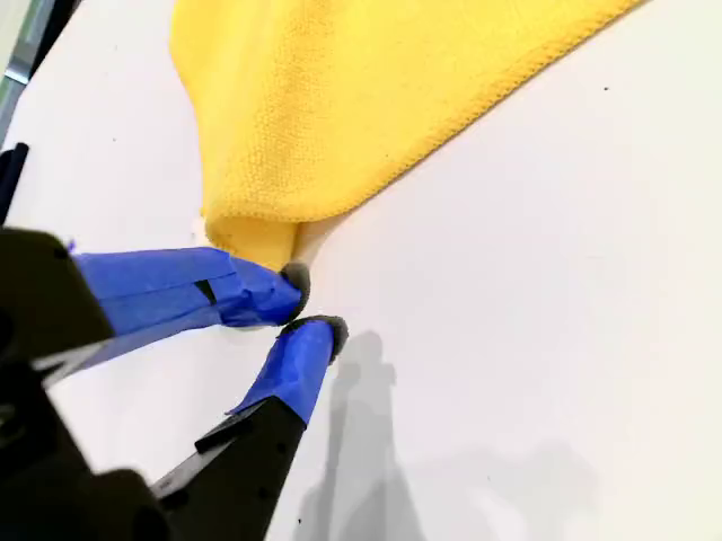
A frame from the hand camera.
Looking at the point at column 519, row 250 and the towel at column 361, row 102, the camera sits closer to the point at column 519, row 250.
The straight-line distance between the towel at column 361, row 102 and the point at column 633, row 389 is 126 mm.
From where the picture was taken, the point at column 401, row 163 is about 170 mm away.
